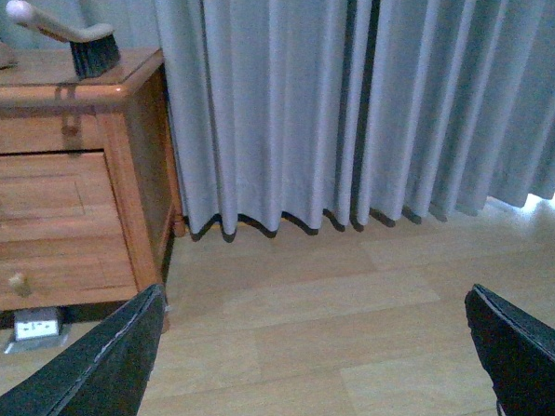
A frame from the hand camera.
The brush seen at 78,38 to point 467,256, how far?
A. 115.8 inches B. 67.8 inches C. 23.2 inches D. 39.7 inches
D
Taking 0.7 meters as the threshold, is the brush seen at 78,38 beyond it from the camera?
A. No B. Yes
A
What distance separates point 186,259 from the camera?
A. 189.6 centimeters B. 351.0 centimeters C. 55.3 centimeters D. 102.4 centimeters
D
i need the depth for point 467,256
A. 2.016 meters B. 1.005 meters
B
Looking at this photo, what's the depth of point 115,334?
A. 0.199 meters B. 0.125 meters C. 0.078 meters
C
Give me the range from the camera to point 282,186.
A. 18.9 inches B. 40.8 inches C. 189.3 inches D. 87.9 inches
B
